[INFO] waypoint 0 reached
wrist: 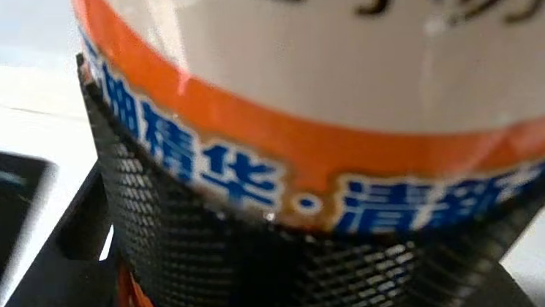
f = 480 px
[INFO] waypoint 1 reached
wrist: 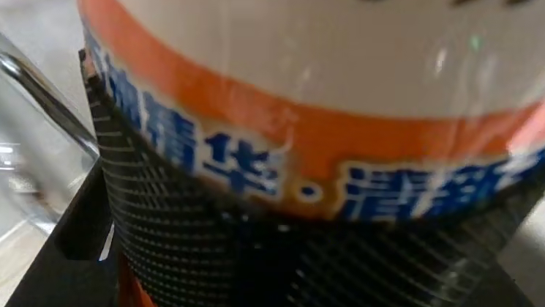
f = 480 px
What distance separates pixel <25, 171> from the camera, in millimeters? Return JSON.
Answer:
{"result_mm": 449}
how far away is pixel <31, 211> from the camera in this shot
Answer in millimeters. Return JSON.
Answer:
{"result_mm": 485}
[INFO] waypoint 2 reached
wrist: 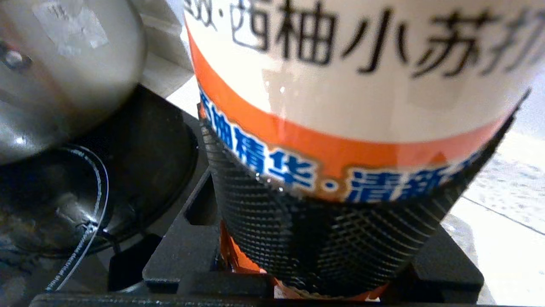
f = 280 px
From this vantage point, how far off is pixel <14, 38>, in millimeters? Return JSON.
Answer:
{"result_mm": 168}
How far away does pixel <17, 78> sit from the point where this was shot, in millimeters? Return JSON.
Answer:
{"result_mm": 178}
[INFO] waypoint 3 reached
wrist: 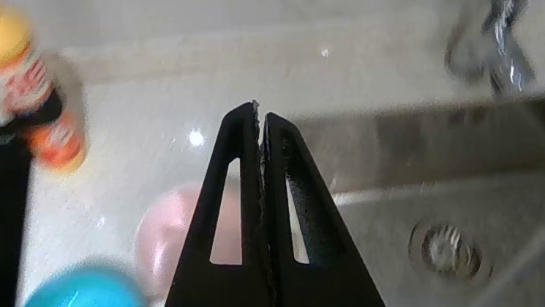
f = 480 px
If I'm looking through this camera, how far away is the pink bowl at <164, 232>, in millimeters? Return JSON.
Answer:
{"result_mm": 475}
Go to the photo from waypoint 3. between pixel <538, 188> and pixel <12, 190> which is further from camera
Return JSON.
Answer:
{"result": "pixel <538, 188>"}
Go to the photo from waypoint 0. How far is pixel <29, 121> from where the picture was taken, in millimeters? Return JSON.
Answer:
{"result_mm": 449}
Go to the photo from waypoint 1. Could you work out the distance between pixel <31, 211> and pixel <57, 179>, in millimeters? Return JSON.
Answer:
{"result_mm": 53}
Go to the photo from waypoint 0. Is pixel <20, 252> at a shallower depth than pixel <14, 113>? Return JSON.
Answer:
{"result": true}
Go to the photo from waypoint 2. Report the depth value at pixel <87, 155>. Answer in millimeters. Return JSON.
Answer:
{"result_mm": 220}
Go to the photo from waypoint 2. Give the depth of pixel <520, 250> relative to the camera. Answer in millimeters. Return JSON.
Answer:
{"result_mm": 142}
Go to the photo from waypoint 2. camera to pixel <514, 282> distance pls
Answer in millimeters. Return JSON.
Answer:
{"result_mm": 133}
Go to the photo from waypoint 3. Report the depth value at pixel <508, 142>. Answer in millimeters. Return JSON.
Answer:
{"result_mm": 718}
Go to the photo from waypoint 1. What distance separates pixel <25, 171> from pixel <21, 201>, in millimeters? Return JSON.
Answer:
{"result_mm": 43}
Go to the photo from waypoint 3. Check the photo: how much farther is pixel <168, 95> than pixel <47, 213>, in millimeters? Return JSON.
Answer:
{"result_mm": 93}
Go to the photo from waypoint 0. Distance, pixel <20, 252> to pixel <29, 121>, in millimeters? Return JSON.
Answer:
{"result_mm": 137}
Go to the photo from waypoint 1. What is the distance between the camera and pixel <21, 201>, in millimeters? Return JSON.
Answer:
{"result_mm": 471}
